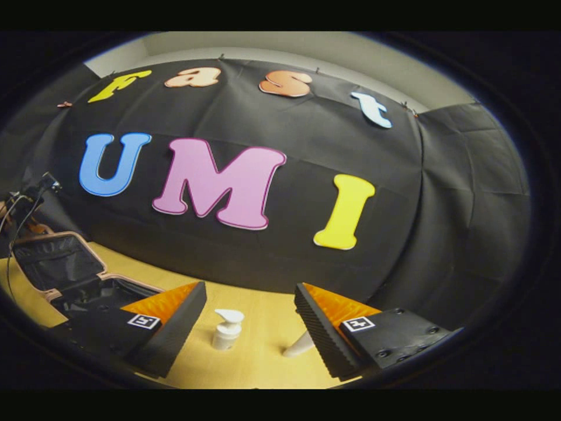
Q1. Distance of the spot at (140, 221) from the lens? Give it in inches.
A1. 17.8 inches.

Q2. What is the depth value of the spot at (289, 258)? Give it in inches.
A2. 21.5 inches.

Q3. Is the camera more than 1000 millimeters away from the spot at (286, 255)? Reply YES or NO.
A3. NO.

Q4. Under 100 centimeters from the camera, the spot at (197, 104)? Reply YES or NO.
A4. YES.

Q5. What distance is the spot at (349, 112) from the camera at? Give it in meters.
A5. 0.514 meters.

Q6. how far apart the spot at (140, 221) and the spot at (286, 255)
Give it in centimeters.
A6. 50.8 centimeters.

